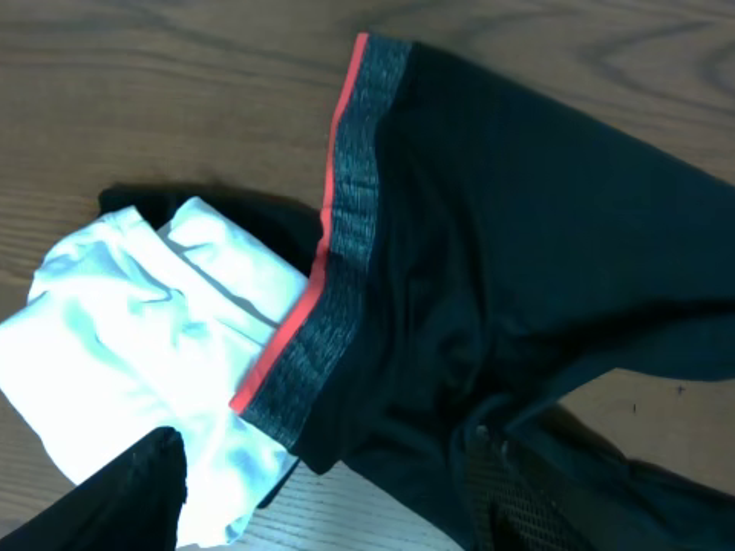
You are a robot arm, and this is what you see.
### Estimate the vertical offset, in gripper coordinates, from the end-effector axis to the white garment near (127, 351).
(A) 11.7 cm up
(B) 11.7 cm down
(B)

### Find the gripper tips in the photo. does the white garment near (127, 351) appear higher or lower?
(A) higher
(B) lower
(A)

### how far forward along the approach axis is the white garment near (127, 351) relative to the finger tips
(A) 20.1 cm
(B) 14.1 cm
(A)

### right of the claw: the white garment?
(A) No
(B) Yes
(A)

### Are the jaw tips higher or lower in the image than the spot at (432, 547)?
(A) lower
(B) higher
(B)

